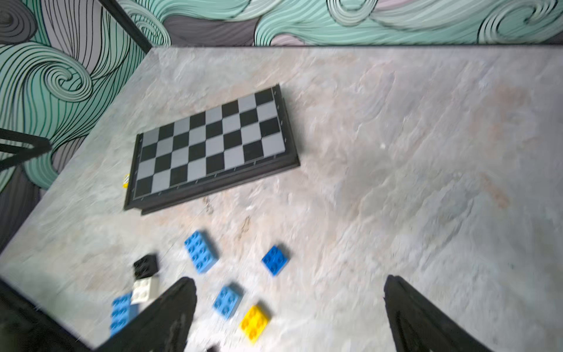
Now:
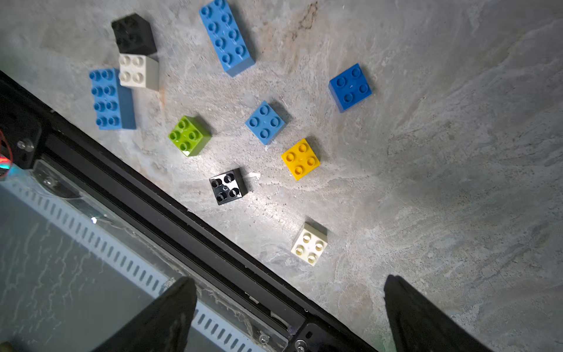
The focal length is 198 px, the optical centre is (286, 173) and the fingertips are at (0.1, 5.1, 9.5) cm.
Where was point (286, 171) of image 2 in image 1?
[248, 338]
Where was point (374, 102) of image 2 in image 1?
[294, 262]
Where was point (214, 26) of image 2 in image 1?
[191, 248]
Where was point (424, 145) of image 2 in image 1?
[337, 282]
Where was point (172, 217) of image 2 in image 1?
out of view
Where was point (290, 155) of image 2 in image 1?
[244, 322]
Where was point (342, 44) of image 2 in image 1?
[267, 233]
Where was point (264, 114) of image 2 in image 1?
[223, 295]
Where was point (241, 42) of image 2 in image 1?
[207, 252]
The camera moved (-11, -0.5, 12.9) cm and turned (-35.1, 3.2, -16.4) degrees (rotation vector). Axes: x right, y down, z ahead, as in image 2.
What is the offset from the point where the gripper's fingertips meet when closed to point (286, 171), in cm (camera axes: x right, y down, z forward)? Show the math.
Same point in image 1: (248, 338)
Lens distortion: small
Without the rotation = (248, 338) rotated by (35.1, -3.2, 16.4) degrees = (225, 177)
Disparity in x = 225 − 286 = -61 px
Pixels from centre = 225 − 286 = -61 px
Depth = (focal length × move right − pixels from centre × move ahead) / disparity = (198 × (-11) − (-61) × 12.9) / (-61) = (-2178 − (-786.9)) / (-61) = -1391.1 / (-61) = 22.8 cm
Right of the camera = (x − centre x) × depth / focal length = (286 − 286) × 22.8 / 198 = 0.0 cm
Down from the camera = (y − centre y) × depth / focal length = (171 − 173) × 22.8 / 198 = -0.2 cm
From the fingertips = (right, down, depth) − fingertips = (0.0, -0.2, 22.8) − (0.1, 5.1, 9.5) = (-0.1, -5.3, 13.3) cm
Would the fingertips close on that exact spot? no
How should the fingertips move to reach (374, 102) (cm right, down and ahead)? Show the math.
Same point in image 1: (294, 262)
Lens distortion: small
Without the rotation = (294, 262) rotated by (35.1, -3.2, 16.4) degrees = (276, 134)
Disparity in x = 276 − 374 = -98 px
Pixels from centre = 276 − 286 = -10 px
Depth = (focal length × move right − pixels from centre × move ahead) / disparity = (198 × (-11) − (-10) × 12.9) / (-98) = (-2178 − (-129)) / (-98) = -2049 / (-98) = 20.9 cm
Right of the camera ≈ 9.2 cm
Down from the camera ≈ -7.0 cm
From the fingertips = (right, down, depth) − fingertips = (9.2, -7.0, 20.9) − (0.1, 5.1, 9.5) = (9.1, -12.1, 11.4) cm
Would the fingertips close on that exact spot? no
